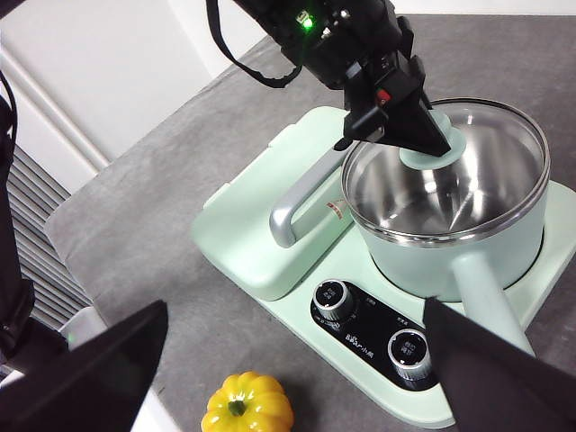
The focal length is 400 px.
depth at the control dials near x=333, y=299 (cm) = 36.5
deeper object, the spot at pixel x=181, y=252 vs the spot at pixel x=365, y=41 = spot at pixel x=181, y=252
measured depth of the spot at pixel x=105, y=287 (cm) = 61.5
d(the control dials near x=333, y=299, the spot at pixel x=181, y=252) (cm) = 31.3
